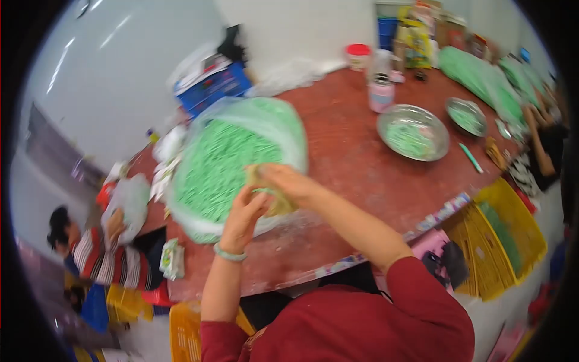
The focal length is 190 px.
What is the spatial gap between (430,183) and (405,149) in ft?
0.45

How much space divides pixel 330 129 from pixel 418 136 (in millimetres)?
325

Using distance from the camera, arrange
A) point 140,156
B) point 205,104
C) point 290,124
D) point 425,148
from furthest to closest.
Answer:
1. point 140,156
2. point 205,104
3. point 290,124
4. point 425,148

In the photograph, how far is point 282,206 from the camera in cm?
36.7

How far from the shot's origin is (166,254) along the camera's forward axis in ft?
1.71

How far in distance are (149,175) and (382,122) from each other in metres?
1.72

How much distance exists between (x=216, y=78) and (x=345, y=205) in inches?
29.31

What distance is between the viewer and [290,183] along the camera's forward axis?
336 mm

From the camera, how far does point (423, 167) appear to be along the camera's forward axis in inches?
18.81

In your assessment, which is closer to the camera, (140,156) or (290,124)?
(290,124)

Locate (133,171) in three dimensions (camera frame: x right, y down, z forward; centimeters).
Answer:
(-150.2, -9.7, 124.1)

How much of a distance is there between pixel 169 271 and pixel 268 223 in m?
0.44

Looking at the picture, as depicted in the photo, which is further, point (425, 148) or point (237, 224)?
point (425, 148)

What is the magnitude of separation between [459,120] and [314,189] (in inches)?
27.43

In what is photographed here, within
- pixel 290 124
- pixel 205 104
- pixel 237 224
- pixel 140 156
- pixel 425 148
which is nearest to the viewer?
pixel 237 224

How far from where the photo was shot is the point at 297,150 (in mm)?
587

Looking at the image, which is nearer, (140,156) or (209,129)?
(209,129)

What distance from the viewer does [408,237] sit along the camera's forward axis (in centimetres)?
40.5

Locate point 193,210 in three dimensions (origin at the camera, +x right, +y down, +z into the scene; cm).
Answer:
(-33.7, 9.5, 54.8)

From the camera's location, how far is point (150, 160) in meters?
1.27

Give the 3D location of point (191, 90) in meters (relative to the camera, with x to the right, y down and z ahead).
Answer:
(-0.468, -0.416, 0.675)

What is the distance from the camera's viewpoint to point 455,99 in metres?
0.49

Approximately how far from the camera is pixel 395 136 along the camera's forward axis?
538 mm
